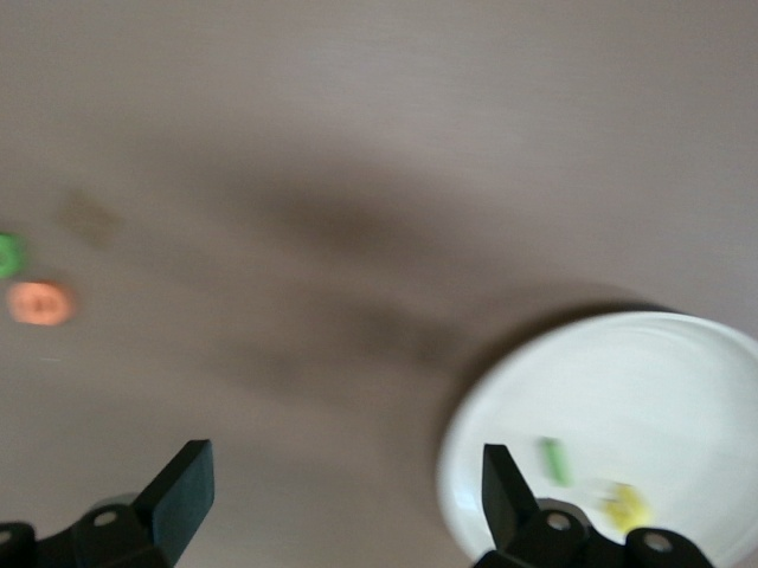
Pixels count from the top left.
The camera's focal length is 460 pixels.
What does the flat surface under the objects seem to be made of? It's too blurry to be certain, but it looks like a smooth, hard material with a slight sheen.
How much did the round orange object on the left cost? The photo can't tell us its price.
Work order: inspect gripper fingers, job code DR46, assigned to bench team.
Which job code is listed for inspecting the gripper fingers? DR46
Please state the horizontal and vertical adjustment that aligns the gripper's axis with the beige plate at pixel (x=663, y=367). A rough figure will do. Reply in plain English. Shift 0.17 metres to the right and 0.00 metres up.
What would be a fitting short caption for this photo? Gripper above a plate and small colourful items
